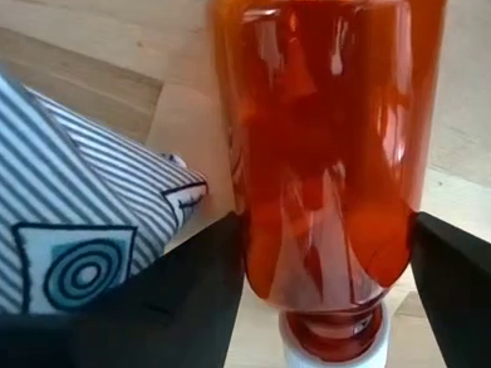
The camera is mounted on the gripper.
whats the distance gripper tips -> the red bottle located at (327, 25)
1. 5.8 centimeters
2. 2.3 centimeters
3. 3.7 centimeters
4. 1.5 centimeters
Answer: 1
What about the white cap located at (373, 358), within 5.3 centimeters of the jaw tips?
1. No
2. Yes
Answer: 2
